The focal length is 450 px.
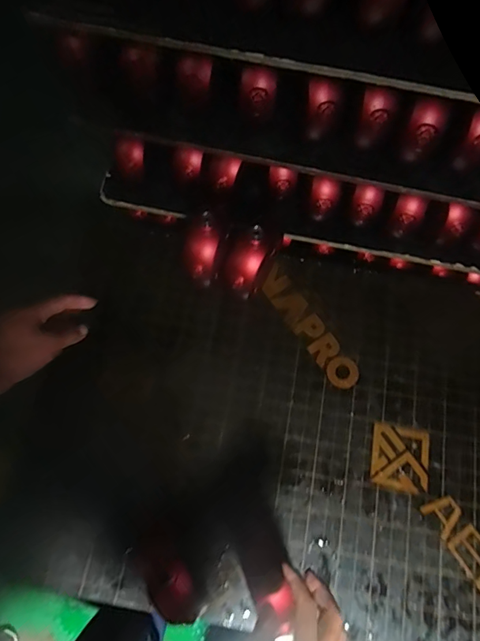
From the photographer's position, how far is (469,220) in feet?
2.506

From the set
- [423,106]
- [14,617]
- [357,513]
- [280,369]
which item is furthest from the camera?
[14,617]

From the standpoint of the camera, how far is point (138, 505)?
69.7cm

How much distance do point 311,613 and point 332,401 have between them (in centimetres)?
39.1

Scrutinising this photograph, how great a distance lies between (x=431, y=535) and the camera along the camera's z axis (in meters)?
0.696

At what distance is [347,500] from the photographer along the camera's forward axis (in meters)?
0.707

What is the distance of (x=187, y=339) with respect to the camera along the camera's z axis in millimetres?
782

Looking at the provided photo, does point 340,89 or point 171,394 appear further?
point 171,394

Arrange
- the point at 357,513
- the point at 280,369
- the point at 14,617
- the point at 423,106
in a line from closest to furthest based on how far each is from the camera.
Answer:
the point at 423,106 → the point at 357,513 → the point at 280,369 → the point at 14,617

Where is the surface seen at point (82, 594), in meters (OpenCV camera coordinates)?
(-0.225, 0.390, 0.646)

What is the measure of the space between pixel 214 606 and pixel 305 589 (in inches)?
11.83

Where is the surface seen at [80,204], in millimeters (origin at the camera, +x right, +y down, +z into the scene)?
(-517, -377, 1468)

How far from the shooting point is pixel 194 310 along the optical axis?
79.4 centimetres

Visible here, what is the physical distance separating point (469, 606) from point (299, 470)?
1.010 ft

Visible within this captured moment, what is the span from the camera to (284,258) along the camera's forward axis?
84.6cm

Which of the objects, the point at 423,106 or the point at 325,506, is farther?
the point at 325,506

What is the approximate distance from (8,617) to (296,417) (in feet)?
2.642

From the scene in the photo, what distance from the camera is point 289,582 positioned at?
1.391ft

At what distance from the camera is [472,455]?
741mm

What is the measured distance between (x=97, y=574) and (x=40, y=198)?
1.198 m

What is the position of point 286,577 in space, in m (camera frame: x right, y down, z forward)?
(0.044, 0.244, 0.430)

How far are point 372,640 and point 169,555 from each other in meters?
0.311

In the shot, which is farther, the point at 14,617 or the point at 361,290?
the point at 14,617
